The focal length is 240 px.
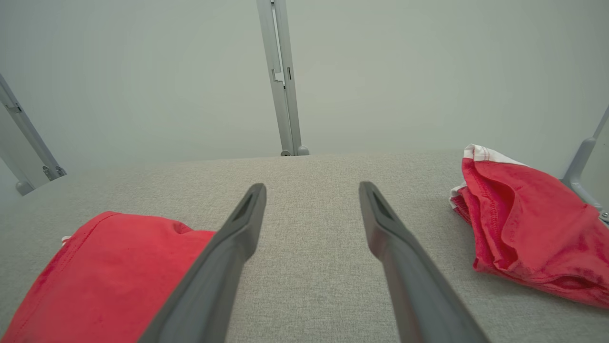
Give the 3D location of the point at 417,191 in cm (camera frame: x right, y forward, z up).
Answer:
(17.1, 35.3, -3.1)

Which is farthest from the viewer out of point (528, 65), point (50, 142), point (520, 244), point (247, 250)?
point (50, 142)

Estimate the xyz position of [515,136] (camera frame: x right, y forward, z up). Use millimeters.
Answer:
(681, 736, 109)

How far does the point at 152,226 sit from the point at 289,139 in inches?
23.29

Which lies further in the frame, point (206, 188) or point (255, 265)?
point (206, 188)

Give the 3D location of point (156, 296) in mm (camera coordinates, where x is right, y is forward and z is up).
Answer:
(-134, 211, -114)

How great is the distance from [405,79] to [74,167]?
1317mm

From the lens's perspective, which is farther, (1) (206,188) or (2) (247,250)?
(1) (206,188)

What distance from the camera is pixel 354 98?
73.0 cm

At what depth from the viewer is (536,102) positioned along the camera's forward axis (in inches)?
26.64

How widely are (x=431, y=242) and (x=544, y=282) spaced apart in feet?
0.32

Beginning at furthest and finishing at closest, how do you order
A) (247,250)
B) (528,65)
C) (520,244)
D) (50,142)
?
(50,142) > (528,65) > (520,244) > (247,250)

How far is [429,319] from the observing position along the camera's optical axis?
0.182 ft

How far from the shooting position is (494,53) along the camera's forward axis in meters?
0.63

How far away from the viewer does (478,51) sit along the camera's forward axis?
63.0 cm

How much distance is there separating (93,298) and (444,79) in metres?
0.85

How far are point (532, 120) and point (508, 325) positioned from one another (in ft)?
2.61

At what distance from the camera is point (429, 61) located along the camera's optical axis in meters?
0.66

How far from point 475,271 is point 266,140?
0.69 metres

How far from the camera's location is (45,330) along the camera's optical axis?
18.0cm

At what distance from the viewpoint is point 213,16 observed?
25.53 inches

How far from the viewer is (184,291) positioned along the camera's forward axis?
6.1cm

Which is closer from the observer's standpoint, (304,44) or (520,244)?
(520,244)
